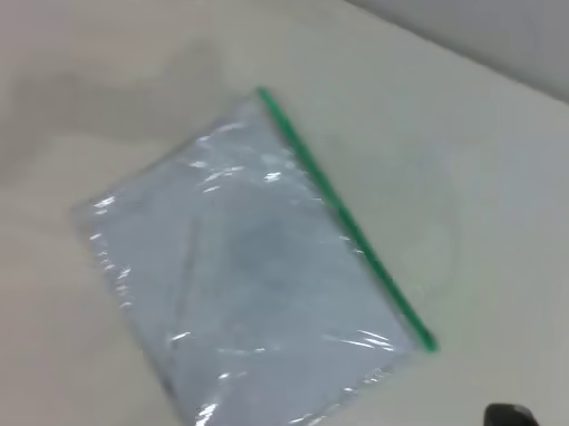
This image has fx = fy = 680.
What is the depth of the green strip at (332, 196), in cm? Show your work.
True size ≈ 32.2 cm
Edge pixels: (260, 88), (434, 350)
Size in the image = sqrt((434 - 260)^2 + (350 - 88)^2) = 315 px
Distance from the camera = focal length * true size / size in the image = 680 * 32.2 / 315 = 69.5 cm
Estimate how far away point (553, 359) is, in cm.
62.8
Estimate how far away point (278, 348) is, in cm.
63.9
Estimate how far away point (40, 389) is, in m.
0.633
